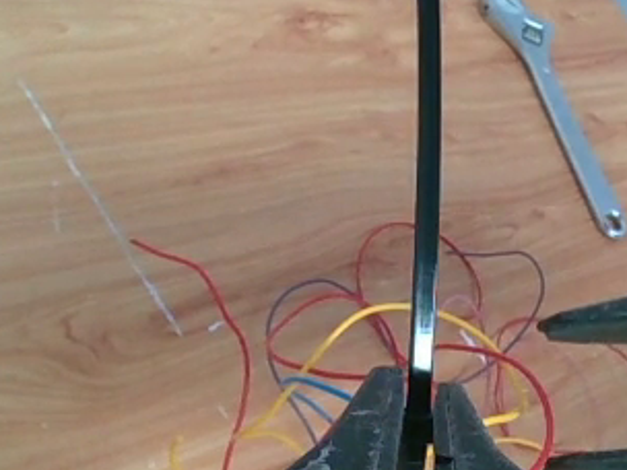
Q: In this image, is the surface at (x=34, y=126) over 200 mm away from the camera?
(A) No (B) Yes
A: B
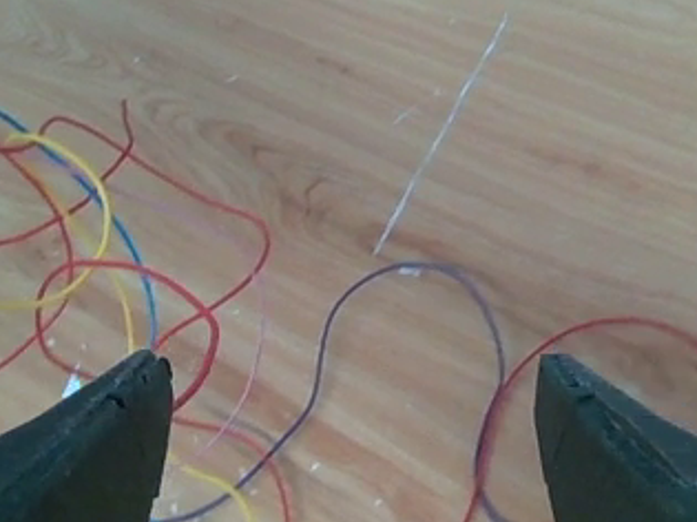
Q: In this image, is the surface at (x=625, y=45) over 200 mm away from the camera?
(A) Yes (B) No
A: A
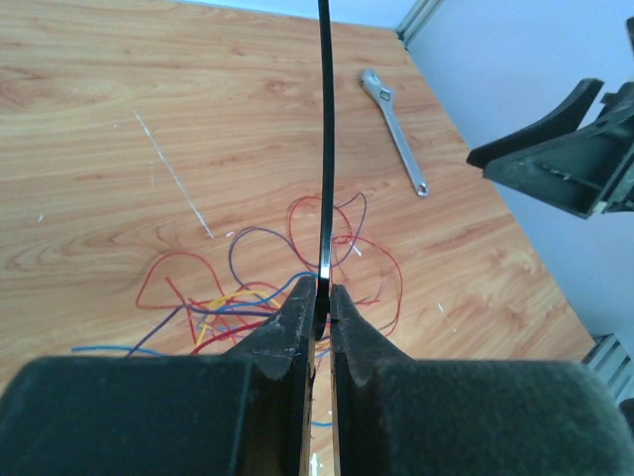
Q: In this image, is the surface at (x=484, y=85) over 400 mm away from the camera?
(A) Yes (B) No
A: A
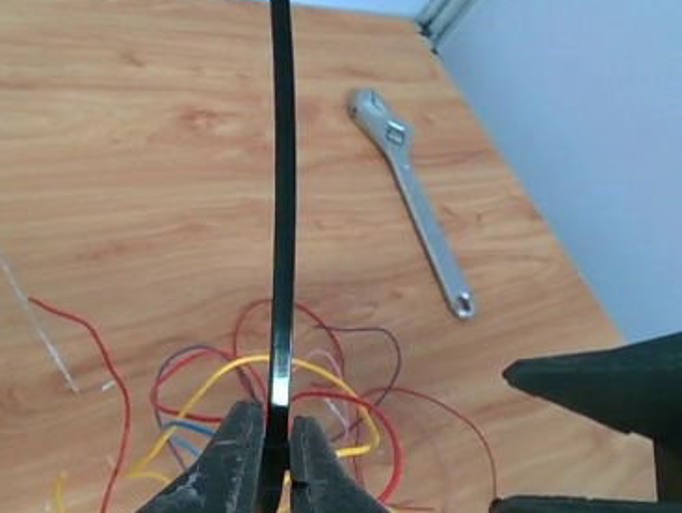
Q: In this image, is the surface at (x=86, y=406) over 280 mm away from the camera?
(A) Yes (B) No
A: A
